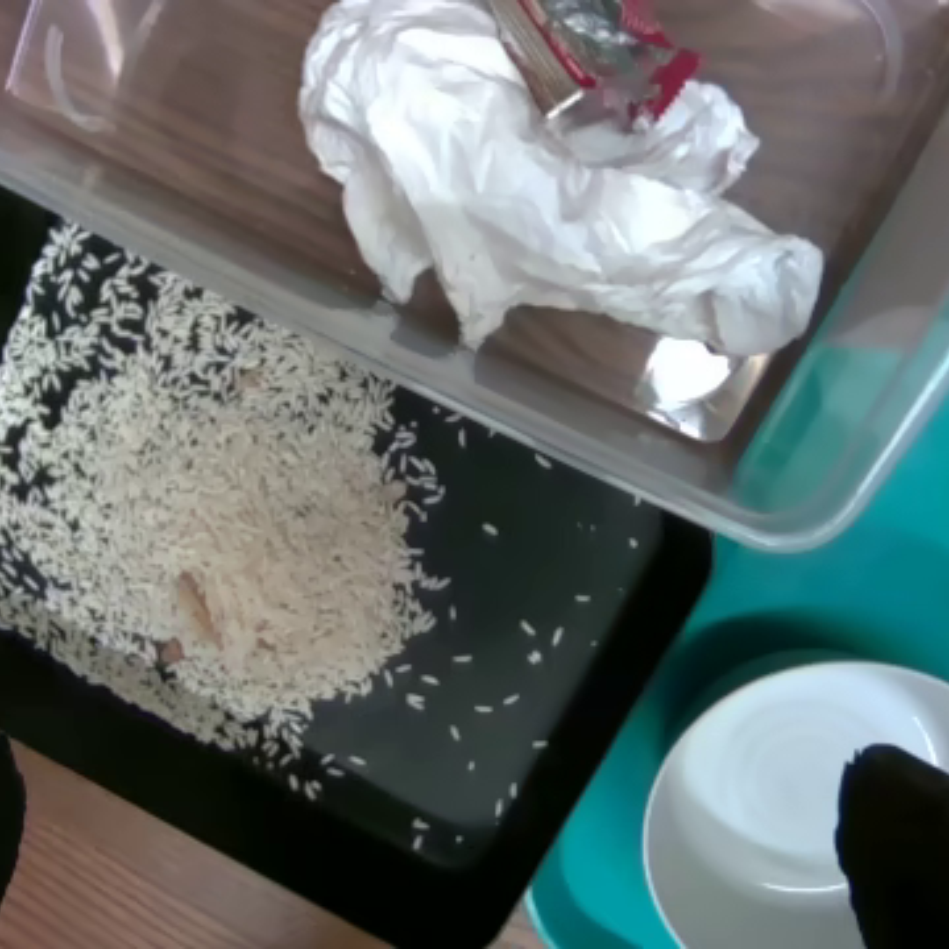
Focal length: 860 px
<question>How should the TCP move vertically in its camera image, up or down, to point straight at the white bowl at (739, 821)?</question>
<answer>Down</answer>
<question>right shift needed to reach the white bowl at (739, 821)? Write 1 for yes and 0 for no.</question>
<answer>1</answer>
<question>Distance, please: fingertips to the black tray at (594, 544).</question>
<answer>0.216 m</answer>
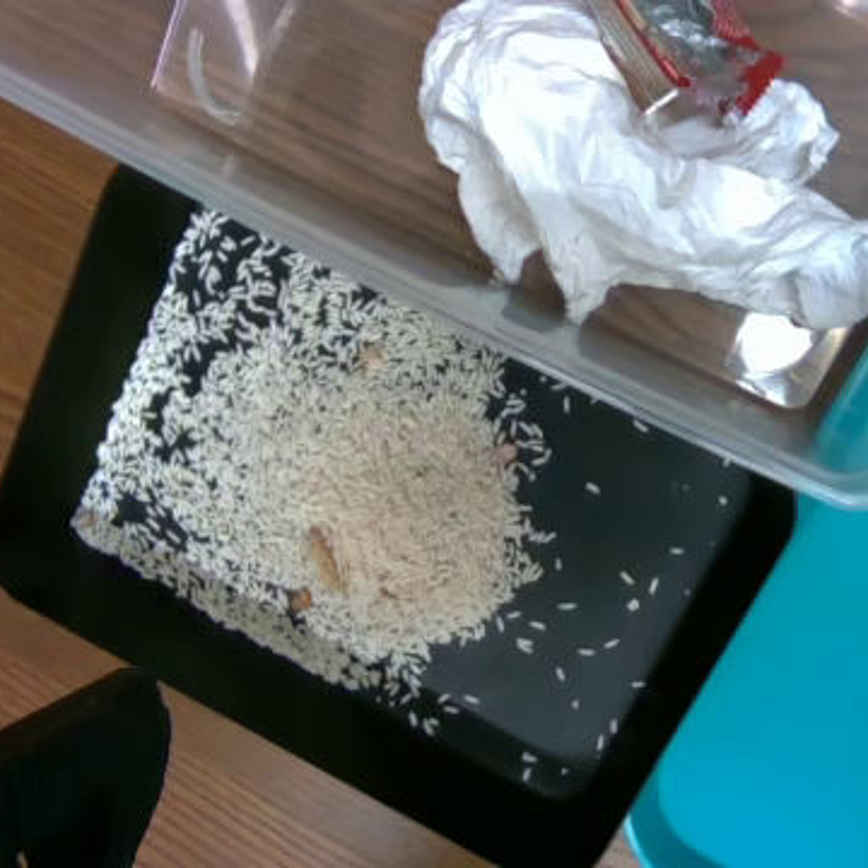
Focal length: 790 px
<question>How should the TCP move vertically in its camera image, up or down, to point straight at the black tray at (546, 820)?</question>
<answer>Down</answer>
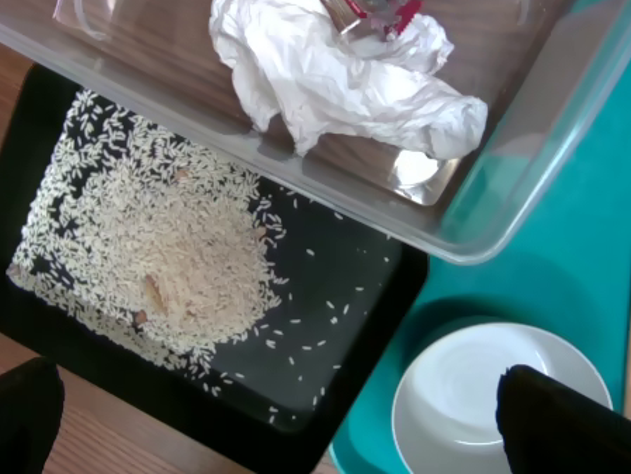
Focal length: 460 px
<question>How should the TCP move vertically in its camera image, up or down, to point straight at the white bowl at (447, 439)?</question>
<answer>Down</answer>
